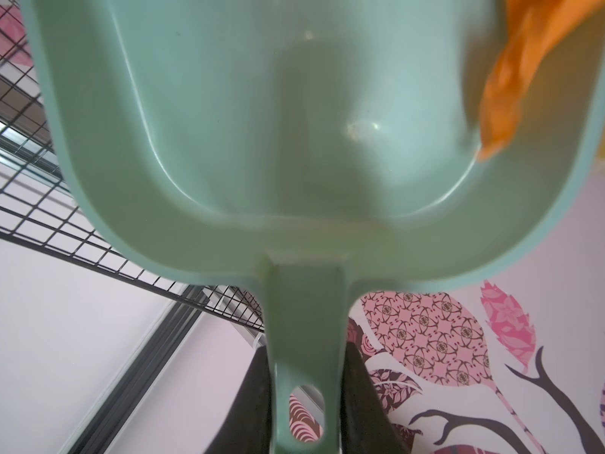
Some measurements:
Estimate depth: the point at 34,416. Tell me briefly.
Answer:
The depth of the point at 34,416 is 32.6 cm.
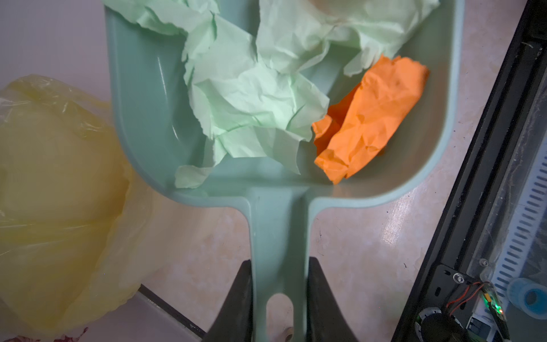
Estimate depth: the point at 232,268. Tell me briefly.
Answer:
The depth of the point at 232,268 is 42.5 cm.
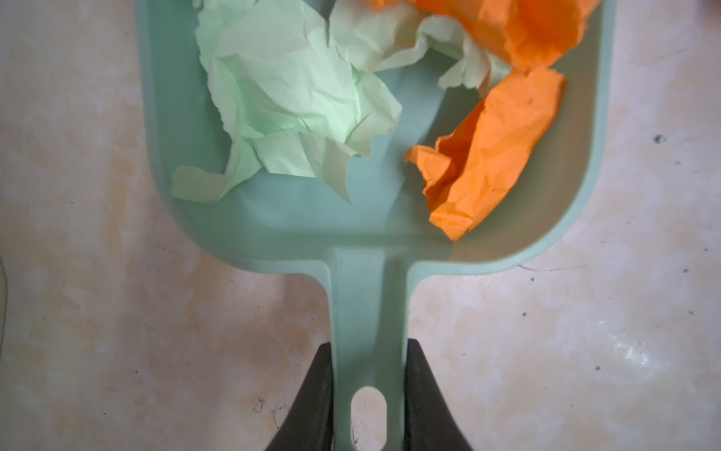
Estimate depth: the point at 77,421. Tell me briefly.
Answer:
The depth of the point at 77,421 is 15.7 cm.
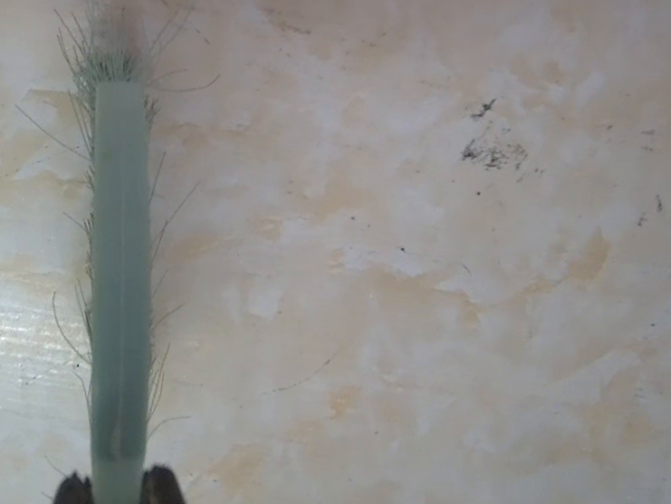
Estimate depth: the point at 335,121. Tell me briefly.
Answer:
The depth of the point at 335,121 is 22.8 cm.
